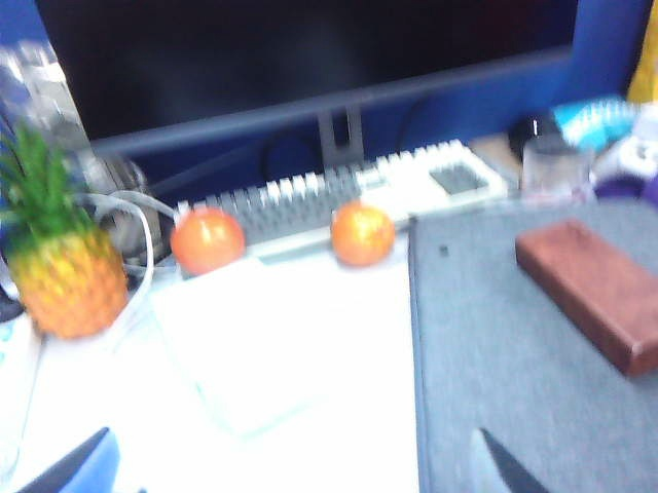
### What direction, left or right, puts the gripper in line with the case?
right

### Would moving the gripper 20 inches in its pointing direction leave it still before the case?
no

